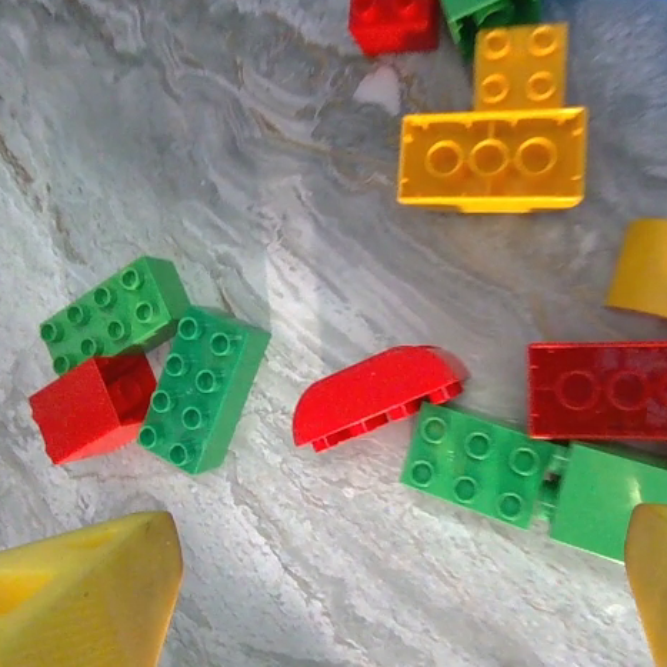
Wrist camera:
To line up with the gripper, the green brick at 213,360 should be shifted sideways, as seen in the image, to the right.
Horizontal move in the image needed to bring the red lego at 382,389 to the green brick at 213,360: left.
